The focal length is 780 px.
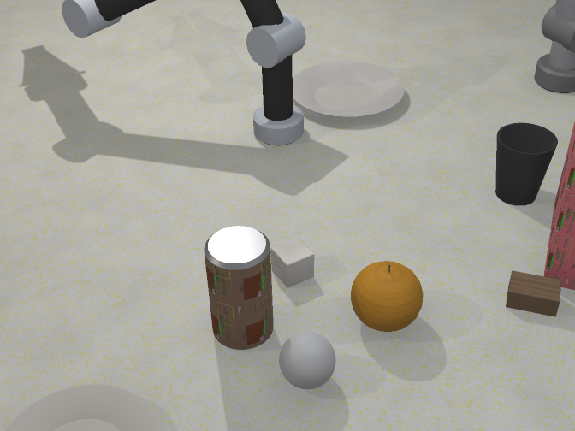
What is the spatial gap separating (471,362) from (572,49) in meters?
0.608

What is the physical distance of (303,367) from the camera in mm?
746

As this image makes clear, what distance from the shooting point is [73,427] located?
0.744 metres

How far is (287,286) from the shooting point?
896 millimetres

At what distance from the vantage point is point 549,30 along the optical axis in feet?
3.978

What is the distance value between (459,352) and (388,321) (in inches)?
3.30

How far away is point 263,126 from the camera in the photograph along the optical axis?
1118mm

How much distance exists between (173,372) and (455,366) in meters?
0.291

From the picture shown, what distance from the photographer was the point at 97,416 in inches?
29.62

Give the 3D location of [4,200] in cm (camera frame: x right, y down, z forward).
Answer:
(-38.0, -2.0, 104.1)

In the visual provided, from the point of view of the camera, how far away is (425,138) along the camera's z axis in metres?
1.143

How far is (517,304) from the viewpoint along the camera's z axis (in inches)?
33.88

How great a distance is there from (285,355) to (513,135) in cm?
45.9

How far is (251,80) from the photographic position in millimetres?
1292

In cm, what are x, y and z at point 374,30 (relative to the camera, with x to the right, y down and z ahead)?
(16.0, -34.2, 143.6)

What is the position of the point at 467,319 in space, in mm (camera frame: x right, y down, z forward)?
(197, 114, 855)
